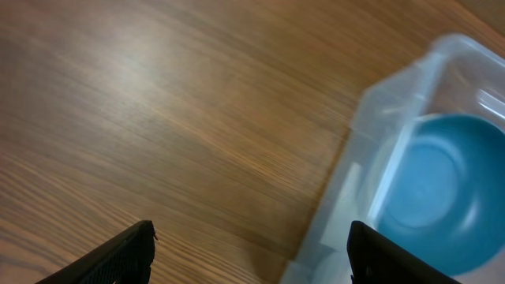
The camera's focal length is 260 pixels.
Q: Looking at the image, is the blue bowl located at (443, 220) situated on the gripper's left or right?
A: Right
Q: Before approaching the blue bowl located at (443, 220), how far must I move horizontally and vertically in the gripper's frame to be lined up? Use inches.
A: Right: 10.6 in; down: 7.3 in
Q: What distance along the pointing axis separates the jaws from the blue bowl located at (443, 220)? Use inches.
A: Roughly 8.0 in
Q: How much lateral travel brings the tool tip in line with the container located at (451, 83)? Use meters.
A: Right: 0.229 m
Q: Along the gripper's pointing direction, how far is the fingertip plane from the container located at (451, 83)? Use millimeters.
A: Roughly 222 mm
